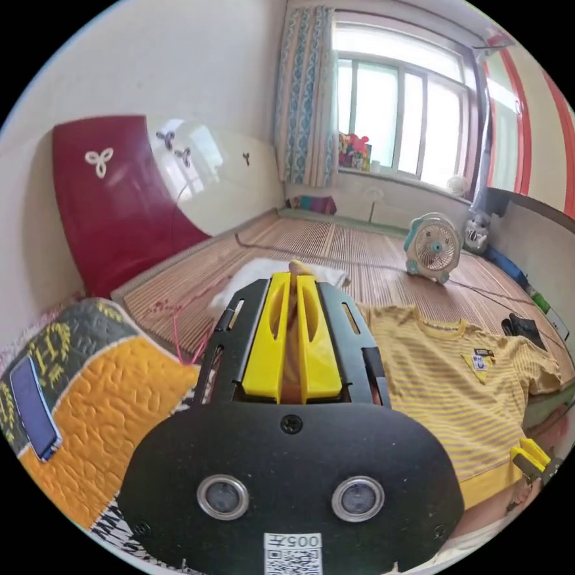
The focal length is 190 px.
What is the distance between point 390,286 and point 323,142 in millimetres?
1725

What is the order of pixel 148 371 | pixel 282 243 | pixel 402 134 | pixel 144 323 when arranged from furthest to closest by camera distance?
pixel 402 134 → pixel 282 243 → pixel 144 323 → pixel 148 371

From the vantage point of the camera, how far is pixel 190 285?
73.0 cm

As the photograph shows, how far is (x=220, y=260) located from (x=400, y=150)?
2.44 metres

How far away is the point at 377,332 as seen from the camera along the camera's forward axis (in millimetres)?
594

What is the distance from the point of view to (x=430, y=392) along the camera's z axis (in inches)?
15.49

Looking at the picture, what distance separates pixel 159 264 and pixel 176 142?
0.59m

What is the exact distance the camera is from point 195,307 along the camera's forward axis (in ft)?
2.11

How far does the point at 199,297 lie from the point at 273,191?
1518 mm

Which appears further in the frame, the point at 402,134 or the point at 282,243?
the point at 402,134

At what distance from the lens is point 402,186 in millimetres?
1670

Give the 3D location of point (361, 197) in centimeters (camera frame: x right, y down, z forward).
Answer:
(85.3, -104.8, 188.9)

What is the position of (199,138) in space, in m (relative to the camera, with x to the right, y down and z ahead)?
(-0.498, -0.812, 0.753)

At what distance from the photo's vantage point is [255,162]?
4.534ft

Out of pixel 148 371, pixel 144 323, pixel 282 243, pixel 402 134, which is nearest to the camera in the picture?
pixel 148 371

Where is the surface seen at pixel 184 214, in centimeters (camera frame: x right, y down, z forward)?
(-49.9, -34.5, 77.5)

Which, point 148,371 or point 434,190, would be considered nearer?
point 148,371

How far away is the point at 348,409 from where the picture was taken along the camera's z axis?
1.99 inches

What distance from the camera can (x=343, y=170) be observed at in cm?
178.8

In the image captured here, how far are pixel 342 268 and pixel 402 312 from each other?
16.77 inches

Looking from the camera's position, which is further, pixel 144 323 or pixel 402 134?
pixel 402 134

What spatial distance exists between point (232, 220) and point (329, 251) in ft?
2.23

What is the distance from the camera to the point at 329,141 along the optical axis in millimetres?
1589
